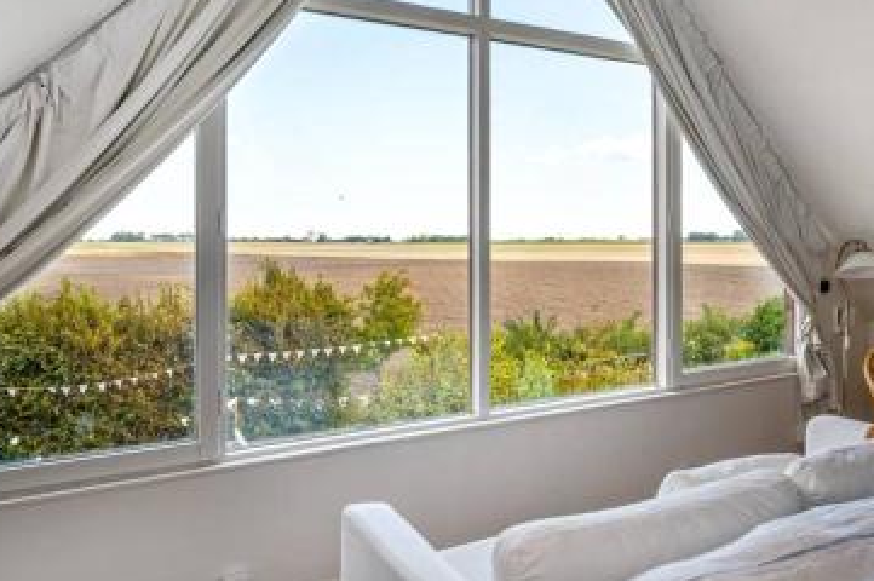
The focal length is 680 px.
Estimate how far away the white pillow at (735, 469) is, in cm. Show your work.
Edges: (658, 486), (799, 455)
True size: about 38.0 cm
Size in pixels = sqrt((799 - 658)^2 + (486 - 455)^2) = 144 px
Depth = focal length * true size / size in pixels = 680 * 38.0 / 144 = 179.4 cm
